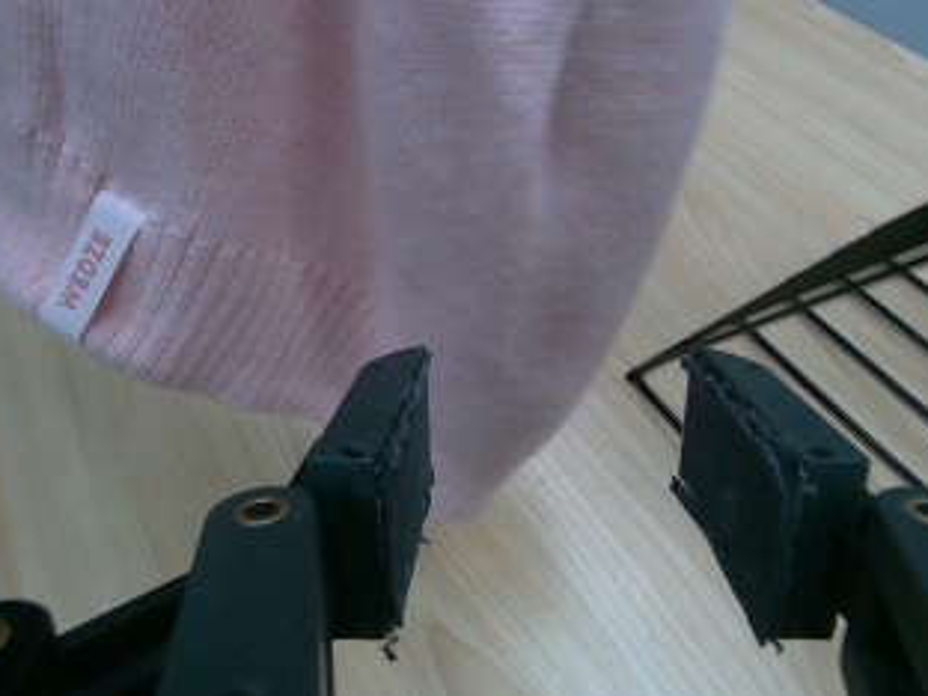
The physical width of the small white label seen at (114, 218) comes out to 0.5 inches.
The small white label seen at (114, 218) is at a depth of 6.1 inches.
